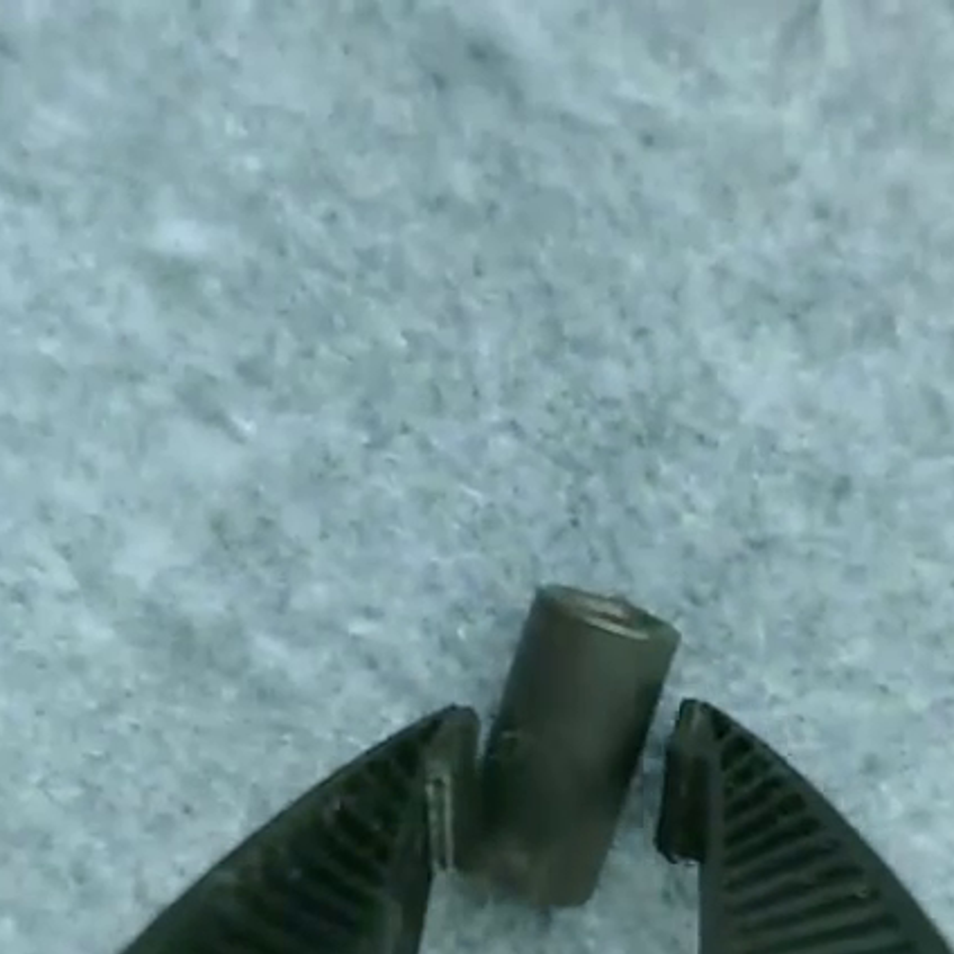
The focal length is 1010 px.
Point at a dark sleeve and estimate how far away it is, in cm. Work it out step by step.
Pixel: (583, 653)
Opposite edges: (492, 722), (635, 770)
Apparent size = √((635 - 492)² + (770 - 722)²) = 151 px
Actual size ≈ 1.7 cm
Depth = focal length · actual size / apparent size = 1010 · 1.7 / 151 = 11.4 cm
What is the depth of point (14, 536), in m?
0.136
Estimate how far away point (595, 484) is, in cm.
12.6
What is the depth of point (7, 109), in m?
0.131
